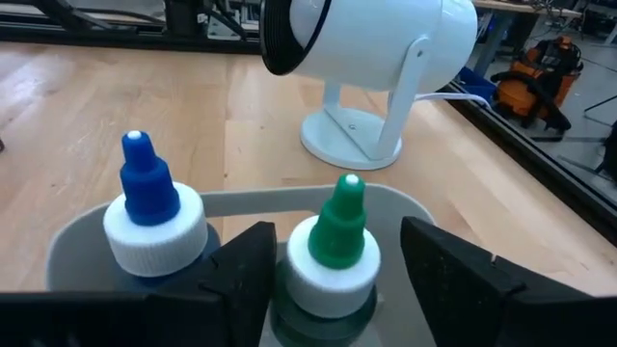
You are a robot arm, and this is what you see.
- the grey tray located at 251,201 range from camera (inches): 5.2
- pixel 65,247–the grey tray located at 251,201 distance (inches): 2.6
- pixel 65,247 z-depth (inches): 4.0
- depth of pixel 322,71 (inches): 8.5
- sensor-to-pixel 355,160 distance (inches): 11.2
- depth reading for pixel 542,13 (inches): 92.9
